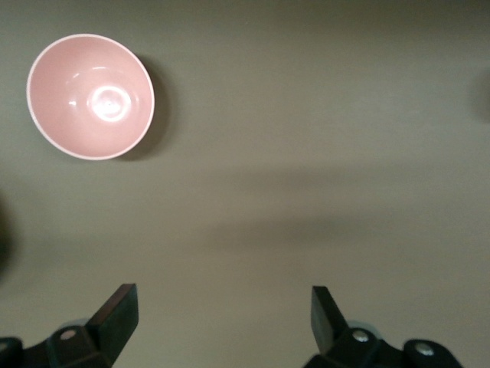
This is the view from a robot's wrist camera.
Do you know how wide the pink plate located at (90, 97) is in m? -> The width of the pink plate located at (90, 97) is 0.136m.
